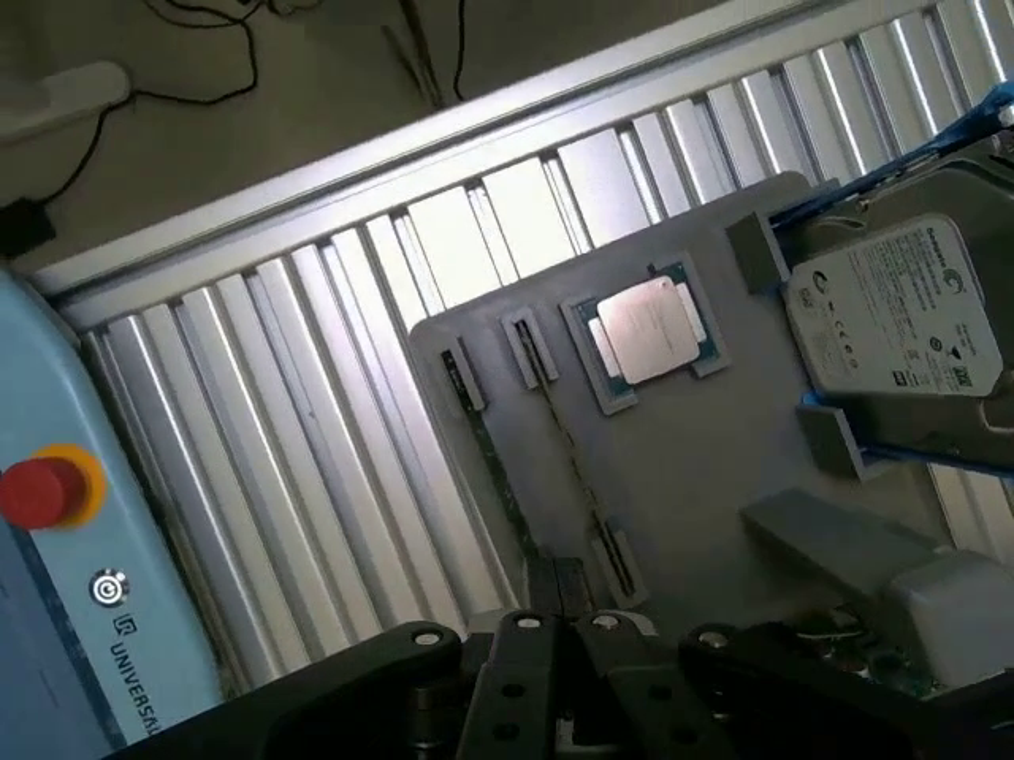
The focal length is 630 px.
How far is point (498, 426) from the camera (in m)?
0.30
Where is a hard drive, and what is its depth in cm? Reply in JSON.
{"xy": [903, 309], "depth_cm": 21.3}
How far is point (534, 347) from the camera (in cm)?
27.9
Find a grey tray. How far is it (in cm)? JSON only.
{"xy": [713, 477], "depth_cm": 30.4}
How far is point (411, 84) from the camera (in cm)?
115.1
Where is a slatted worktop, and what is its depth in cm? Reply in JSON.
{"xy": [319, 459], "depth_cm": 31.6}
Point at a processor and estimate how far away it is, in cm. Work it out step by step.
Position in the image: (650, 333)
Edges: (599, 351), (688, 314)
Span in pixels = √((688 - 599)² + (351 - 314)²) = 96 px
True span ≈ 4.5 cm
Depth = focal length · true span / span in pixels = 630 · 4.5 / 96 = 29.5 cm
